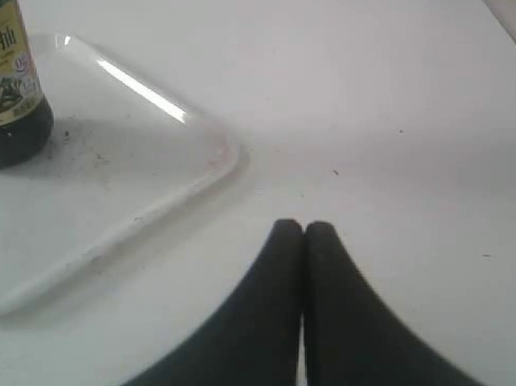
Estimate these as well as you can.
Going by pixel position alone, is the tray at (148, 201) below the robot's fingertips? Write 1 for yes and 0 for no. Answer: 0.
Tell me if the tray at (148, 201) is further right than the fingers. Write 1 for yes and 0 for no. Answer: 0
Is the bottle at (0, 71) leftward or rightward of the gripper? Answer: Relative to the gripper, the bottle at (0, 71) is on the left.
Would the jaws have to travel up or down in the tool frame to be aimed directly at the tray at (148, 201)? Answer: To aim directly at the tray at (148, 201), the end effector must shift, in its own frame, down.
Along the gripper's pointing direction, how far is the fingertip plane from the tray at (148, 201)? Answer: The approach-axis offset between the TCP and the tray at (148, 201) is 197 mm.
